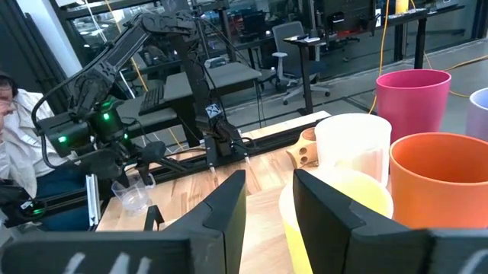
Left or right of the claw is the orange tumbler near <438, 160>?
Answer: right
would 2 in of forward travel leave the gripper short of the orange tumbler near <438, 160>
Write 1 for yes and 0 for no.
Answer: 1
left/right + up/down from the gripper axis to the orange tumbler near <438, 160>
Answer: right by 6.6 in and down by 1.8 in
